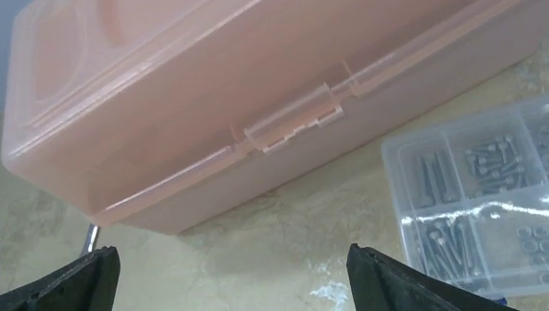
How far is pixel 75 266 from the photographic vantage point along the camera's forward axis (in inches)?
4.14

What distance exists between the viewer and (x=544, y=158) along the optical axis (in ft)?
0.98

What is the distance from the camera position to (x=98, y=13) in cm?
30.6

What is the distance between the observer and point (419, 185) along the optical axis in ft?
1.07

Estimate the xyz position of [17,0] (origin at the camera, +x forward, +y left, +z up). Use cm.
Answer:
(56.2, 36.5, 22.0)

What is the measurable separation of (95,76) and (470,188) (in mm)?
276

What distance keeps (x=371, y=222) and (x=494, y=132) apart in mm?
120

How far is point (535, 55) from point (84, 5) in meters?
0.38

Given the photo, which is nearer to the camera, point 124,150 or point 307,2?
point 307,2

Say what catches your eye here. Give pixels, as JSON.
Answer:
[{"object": "clear screw organizer", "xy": [515, 190]}]

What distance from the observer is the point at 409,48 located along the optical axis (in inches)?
11.57

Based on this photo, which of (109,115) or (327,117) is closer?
(109,115)

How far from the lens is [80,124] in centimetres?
27.4

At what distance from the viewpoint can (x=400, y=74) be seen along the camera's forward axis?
1.008 feet

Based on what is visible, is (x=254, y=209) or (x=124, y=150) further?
(x=254, y=209)

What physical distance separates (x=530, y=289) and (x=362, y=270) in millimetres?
202

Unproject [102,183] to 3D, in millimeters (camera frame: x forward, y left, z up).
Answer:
(326, 140, -22)

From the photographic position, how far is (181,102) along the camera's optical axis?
0.28 meters
